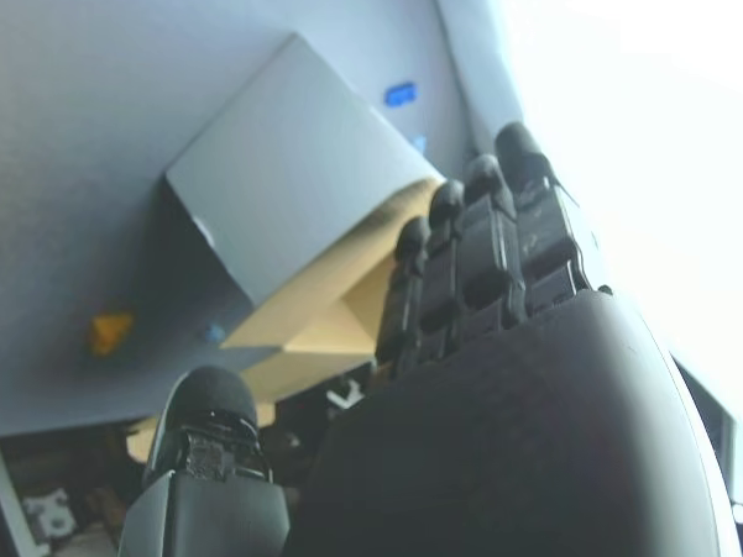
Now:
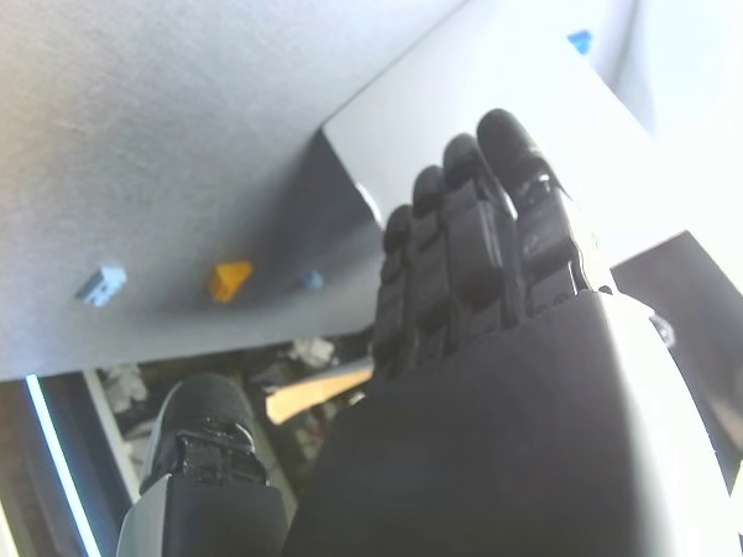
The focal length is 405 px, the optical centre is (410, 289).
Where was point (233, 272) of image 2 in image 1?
[111, 325]
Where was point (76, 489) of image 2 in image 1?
out of view
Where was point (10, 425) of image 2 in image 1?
out of view
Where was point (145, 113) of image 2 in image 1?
out of view
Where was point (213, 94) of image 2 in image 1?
[42, 147]
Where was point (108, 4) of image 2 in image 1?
out of view
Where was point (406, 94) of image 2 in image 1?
[229, 139]
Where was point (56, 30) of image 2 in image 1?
out of view
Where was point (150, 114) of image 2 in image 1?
out of view
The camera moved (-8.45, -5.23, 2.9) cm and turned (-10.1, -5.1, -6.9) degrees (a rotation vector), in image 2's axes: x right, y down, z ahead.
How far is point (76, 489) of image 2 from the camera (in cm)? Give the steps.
In image 1: out of view, so can't triangulate
Depth by eye ~ 51.7 cm
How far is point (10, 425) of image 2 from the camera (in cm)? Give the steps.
In image 1: out of view, so can't triangulate
Depth by eye ~ 50.0 cm
